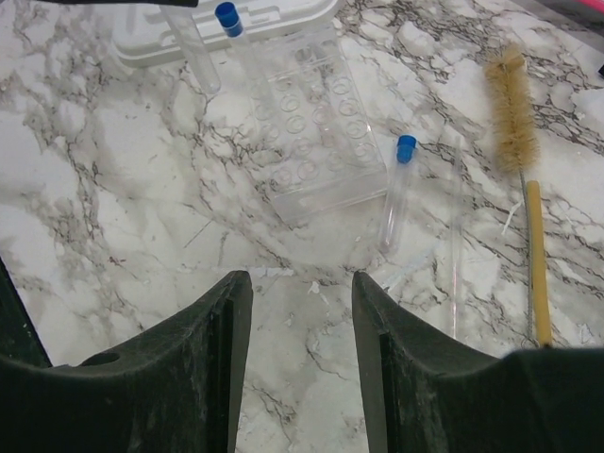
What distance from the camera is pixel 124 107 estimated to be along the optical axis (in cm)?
36.4

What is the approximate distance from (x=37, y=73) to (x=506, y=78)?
0.422 meters

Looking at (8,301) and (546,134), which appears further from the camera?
(8,301)

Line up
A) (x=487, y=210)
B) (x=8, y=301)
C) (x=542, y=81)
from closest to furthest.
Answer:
(x=487, y=210) < (x=542, y=81) < (x=8, y=301)

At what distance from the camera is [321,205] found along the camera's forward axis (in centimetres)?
28.9

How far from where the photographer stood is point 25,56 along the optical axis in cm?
41.9

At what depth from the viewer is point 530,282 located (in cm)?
23.9

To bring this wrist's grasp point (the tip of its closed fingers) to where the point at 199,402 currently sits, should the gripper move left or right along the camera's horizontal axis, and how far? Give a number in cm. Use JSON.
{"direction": "left", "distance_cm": 2.0}

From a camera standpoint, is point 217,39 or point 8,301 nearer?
point 8,301

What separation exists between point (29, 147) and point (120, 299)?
183 millimetres

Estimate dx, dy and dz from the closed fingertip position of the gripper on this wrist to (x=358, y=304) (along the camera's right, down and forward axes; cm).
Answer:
(1.8, 0.4, -2.3)

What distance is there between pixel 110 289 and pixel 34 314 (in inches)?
2.49

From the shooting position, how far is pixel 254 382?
256 millimetres

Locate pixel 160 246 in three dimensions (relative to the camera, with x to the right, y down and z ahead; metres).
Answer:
(-0.104, 0.015, 0.305)

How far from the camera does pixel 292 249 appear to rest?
282 millimetres

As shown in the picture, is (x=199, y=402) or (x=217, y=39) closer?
(x=199, y=402)

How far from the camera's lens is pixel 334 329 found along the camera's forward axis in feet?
0.844

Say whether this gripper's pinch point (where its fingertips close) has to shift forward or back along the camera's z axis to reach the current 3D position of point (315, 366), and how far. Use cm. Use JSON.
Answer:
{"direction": "forward", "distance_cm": 10.3}

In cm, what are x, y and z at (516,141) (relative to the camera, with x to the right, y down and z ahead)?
(13.7, -5.4, 25.6)

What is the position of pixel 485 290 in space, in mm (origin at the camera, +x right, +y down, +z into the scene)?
(112, 39, 246)

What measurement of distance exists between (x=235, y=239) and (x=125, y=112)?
16.6 cm

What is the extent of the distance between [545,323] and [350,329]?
11.2 cm

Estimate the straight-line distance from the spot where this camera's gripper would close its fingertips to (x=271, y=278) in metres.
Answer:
0.131

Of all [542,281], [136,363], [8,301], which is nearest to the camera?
[136,363]

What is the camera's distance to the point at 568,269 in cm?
24.0

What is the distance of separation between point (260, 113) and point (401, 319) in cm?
26.6

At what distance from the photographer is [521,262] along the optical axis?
9.72 inches
